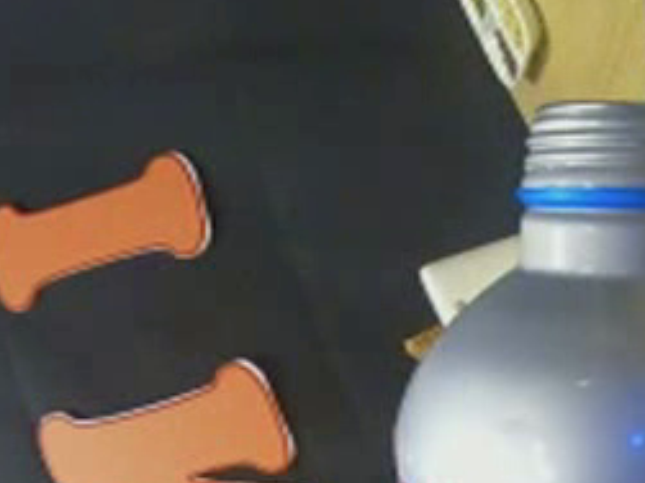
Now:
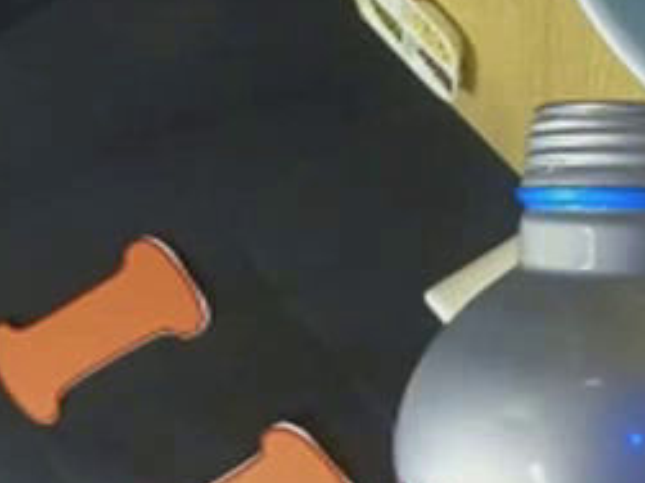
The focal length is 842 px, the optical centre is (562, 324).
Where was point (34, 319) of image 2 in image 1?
[39, 208]
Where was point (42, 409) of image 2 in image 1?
[16, 297]
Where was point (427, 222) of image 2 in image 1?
[444, 194]
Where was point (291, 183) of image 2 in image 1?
[330, 132]
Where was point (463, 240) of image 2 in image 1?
[474, 223]
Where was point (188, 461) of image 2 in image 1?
[139, 377]
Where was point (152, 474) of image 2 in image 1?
[99, 382]
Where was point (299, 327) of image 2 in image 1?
[291, 270]
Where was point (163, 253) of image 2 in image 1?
[185, 171]
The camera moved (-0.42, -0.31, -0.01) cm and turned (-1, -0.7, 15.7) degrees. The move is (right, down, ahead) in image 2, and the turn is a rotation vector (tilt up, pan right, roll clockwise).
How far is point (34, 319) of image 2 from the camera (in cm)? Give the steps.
Match in image 1: (39, 208)
Lens distortion: too large to triangulate
Depth ≈ 71.8 cm
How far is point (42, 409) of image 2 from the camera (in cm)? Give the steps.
Match in image 1: (16, 297)
Lens distortion: too large to triangulate
Depth ≈ 72.2 cm
